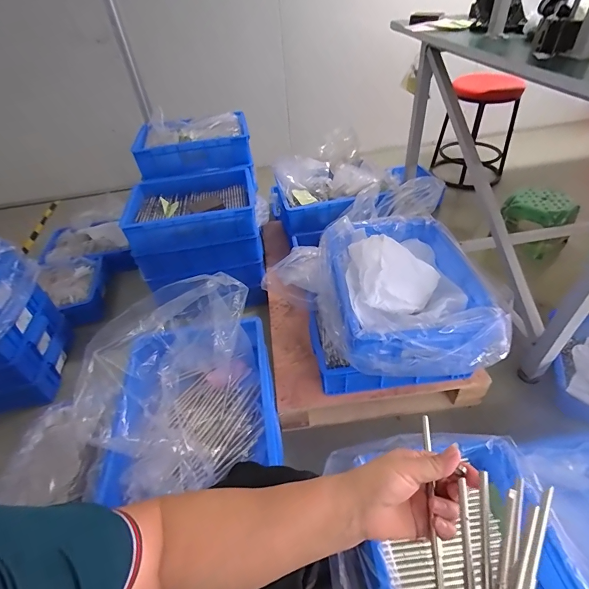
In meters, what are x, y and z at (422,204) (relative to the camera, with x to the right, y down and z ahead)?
(0.427, -0.303, 1.157)

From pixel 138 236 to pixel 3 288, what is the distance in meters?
0.383

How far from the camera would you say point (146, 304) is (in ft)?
2.160

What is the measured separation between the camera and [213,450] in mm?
668

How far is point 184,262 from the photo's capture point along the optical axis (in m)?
1.148

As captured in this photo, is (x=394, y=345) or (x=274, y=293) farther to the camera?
(x=274, y=293)

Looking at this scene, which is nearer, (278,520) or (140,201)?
(278,520)

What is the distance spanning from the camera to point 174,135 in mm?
1273

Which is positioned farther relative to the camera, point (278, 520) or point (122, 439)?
point (122, 439)

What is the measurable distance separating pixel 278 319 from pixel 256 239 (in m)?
0.270

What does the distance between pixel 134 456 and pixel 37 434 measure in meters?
0.454

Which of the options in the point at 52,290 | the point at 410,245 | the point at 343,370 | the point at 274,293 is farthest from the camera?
the point at 52,290

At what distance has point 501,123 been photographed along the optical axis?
1760mm

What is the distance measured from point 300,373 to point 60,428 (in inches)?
24.85

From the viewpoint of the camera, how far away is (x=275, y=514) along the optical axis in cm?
33.6

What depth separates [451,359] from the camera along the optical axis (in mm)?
704

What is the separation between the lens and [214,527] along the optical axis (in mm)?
335

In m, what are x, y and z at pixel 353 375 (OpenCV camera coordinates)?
(0.146, 0.201, 0.855)

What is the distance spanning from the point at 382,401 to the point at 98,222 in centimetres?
146.4

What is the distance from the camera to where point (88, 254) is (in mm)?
1491

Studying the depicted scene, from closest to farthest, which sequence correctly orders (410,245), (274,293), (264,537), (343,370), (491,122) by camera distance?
(264,537), (343,370), (410,245), (274,293), (491,122)

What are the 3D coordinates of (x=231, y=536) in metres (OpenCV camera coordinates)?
(-0.060, 0.229, 0.328)

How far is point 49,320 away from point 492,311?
127.1 centimetres
